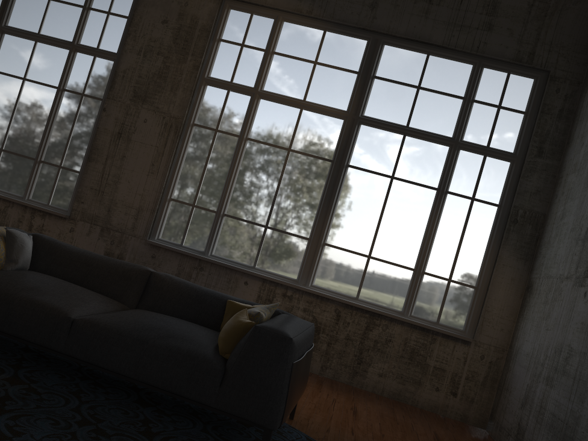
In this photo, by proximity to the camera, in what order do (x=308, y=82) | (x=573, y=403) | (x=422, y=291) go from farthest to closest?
(x=308, y=82)
(x=422, y=291)
(x=573, y=403)

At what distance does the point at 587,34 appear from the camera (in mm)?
6535

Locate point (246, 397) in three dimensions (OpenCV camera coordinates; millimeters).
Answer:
(-288, 1064, 3175)

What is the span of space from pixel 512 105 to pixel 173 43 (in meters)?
4.43

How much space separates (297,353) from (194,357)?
65cm

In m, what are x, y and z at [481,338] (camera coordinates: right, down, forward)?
(2.22, 1.40, 6.30)

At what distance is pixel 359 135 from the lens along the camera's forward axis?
682 cm

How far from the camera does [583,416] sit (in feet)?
13.1

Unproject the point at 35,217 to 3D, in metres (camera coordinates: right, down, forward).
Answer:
(-3.48, -0.04, 7.17)

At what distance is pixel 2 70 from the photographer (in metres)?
7.55

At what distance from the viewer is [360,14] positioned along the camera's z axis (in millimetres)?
6916

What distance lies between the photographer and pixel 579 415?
405 centimetres

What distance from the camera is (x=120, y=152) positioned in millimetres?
7121

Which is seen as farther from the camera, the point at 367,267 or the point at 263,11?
the point at 263,11

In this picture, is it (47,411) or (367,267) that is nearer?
(47,411)

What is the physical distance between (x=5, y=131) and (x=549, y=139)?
7153 millimetres

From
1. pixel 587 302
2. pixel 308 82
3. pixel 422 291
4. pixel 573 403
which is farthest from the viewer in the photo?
pixel 308 82

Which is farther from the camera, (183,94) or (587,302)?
(183,94)

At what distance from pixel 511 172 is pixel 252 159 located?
3214 mm

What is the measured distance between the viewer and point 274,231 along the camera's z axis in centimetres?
682

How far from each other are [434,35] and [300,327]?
4563 millimetres

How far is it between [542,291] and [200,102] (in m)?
4.75

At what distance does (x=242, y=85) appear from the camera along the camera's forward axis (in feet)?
23.2
